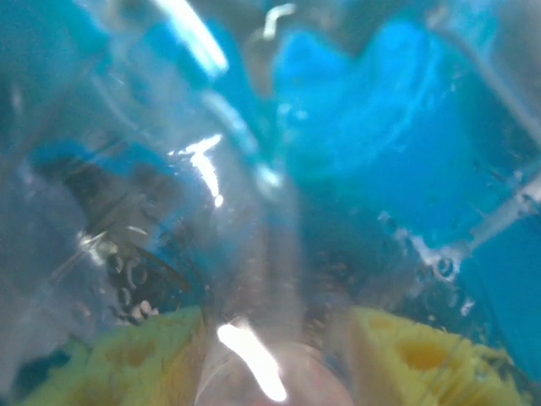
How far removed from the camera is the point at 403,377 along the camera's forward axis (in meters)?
0.057

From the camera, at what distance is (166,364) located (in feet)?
0.200

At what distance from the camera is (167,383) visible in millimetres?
56
